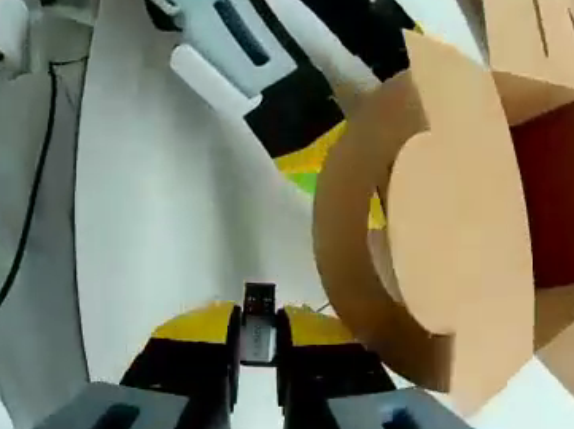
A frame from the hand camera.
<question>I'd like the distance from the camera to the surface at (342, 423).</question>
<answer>5.6 cm</answer>
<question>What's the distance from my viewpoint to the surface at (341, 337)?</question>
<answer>9.3 cm</answer>
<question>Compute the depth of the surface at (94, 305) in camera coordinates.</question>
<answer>12.8 cm</answer>
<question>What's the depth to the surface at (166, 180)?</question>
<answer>14.2 cm</answer>
